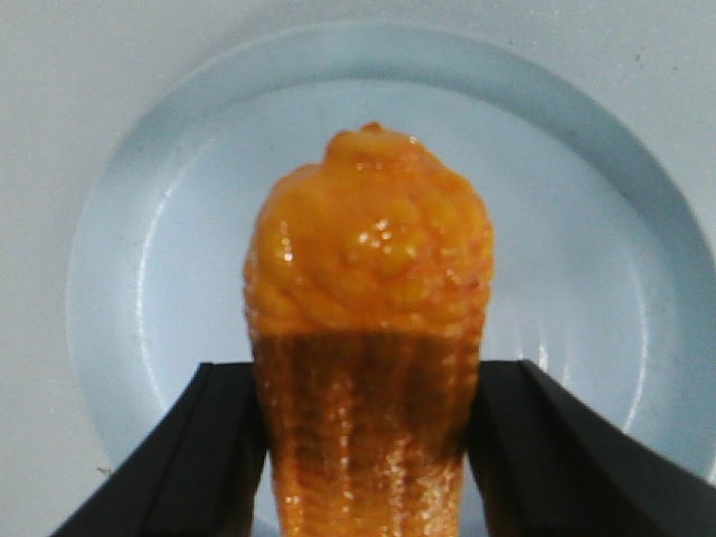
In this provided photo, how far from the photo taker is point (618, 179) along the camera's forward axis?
0.14 metres

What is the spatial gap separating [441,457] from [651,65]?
107 millimetres

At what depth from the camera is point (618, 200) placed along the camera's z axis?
145 millimetres

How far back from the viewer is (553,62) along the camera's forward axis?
140mm

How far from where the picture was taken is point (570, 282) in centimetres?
15.3

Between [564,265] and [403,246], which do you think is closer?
[403,246]

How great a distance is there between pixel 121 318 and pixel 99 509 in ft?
0.38

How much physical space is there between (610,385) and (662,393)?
14mm

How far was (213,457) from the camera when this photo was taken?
8.4 centimetres

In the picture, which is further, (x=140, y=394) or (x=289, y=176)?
(x=140, y=394)

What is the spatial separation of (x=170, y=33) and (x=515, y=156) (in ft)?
0.34

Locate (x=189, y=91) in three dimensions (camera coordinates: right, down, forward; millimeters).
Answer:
(-49, -49, 164)

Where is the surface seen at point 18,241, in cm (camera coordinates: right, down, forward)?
(-11.5, -0.5, 19.1)

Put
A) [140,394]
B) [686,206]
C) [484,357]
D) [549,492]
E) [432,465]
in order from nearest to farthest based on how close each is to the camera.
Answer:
[549,492]
[432,465]
[686,206]
[484,357]
[140,394]

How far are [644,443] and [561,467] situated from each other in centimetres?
9.6

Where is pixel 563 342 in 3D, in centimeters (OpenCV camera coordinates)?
(6.0, 2.5, 15.8)

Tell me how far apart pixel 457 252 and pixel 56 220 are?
0.497ft

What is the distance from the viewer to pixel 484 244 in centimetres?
15.2

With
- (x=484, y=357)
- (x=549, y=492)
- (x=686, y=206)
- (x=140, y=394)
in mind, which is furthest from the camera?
(x=140, y=394)

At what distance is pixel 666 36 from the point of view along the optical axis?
0.13 metres

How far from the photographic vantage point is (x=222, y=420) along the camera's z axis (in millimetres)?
92

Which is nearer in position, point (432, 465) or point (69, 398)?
point (432, 465)

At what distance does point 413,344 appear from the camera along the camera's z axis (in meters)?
0.09
